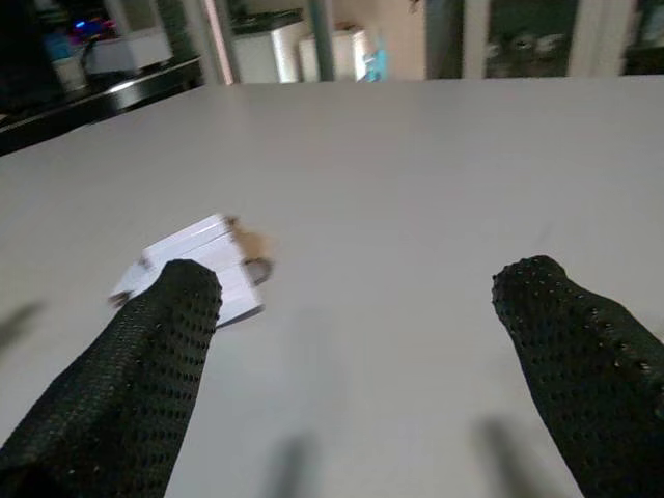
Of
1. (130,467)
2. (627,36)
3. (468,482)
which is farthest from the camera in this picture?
(627,36)

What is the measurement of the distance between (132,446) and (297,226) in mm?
263

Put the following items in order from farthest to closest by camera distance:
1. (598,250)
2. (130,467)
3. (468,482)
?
(598,250), (468,482), (130,467)

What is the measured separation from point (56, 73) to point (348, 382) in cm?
115.5

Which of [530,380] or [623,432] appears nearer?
[623,432]

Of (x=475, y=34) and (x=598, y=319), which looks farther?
(x=475, y=34)

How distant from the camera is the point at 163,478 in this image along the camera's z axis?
2.84 inches

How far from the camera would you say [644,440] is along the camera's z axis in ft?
0.199

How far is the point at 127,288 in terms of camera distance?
0.264 meters

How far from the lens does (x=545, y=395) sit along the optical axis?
0.279ft

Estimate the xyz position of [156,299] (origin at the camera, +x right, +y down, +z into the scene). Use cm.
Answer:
(-3.3, 1.0, 7.9)

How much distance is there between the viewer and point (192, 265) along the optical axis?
96 mm

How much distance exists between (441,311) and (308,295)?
0.077 meters

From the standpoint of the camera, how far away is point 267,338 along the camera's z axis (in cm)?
22.4

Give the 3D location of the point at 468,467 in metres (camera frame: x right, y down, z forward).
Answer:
(0.050, 0.081, 0.154)

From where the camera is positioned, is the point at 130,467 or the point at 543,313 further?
the point at 543,313

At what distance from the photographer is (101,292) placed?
286 millimetres

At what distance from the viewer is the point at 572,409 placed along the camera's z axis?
76 mm

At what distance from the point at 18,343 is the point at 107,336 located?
24.0 cm

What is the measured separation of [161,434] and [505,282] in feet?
0.260

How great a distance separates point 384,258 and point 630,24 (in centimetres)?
119.7

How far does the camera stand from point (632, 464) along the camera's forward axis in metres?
0.063

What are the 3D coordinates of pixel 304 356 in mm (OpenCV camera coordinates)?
(-13, 55, 209)
